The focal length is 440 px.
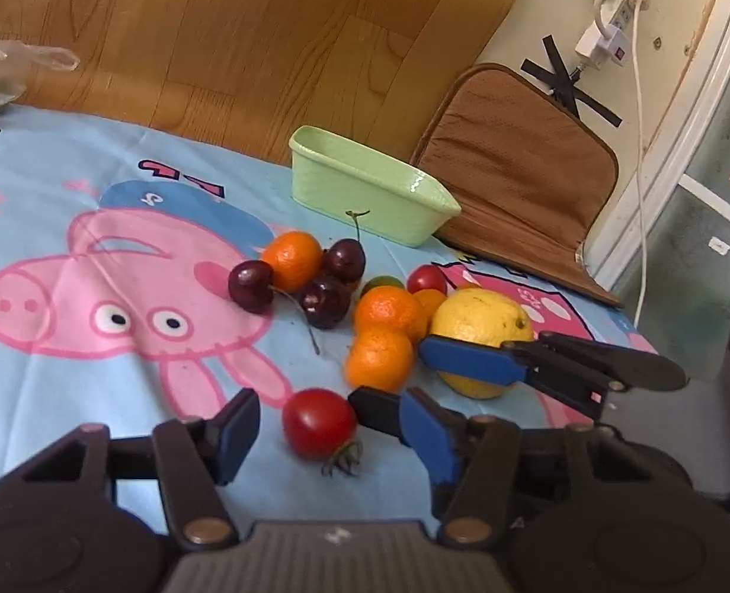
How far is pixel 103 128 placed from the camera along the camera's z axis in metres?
0.365

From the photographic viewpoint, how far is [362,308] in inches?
9.56

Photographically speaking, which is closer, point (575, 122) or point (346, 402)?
point (346, 402)

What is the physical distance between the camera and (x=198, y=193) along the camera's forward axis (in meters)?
0.326

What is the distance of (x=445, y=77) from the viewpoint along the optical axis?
52.3 centimetres

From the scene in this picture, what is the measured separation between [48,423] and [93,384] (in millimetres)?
27

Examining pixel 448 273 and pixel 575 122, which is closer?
pixel 448 273

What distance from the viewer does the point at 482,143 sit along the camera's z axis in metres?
0.576

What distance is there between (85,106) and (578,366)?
1.744 ft

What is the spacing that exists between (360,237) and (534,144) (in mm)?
370

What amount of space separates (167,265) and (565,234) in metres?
0.669

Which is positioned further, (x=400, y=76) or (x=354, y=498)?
(x=400, y=76)

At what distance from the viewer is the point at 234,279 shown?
23.0 centimetres

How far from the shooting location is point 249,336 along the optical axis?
223 mm

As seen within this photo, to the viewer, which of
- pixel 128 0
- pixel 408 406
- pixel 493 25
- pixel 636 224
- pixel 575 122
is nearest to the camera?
pixel 408 406

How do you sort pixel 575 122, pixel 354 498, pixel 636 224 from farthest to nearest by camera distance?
pixel 636 224 → pixel 575 122 → pixel 354 498

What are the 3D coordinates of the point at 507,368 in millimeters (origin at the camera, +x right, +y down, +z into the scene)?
(72, 36, 212)

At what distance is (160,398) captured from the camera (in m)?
0.164

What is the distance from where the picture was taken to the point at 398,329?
232 millimetres

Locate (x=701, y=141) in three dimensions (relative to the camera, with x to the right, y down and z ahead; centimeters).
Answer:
(60.5, -27.2, 58.2)

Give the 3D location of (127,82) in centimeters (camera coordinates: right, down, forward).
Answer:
(-27.8, -25.6, 42.4)

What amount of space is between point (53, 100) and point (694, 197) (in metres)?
0.955

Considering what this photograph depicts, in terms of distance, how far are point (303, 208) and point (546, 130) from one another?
16.32 inches
